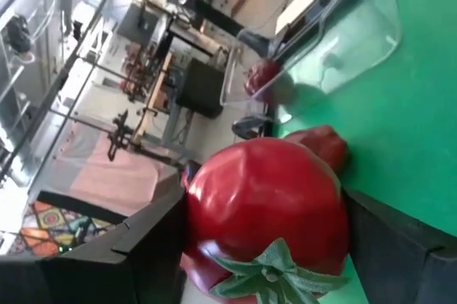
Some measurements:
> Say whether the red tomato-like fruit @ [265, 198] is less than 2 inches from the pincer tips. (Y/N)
Y
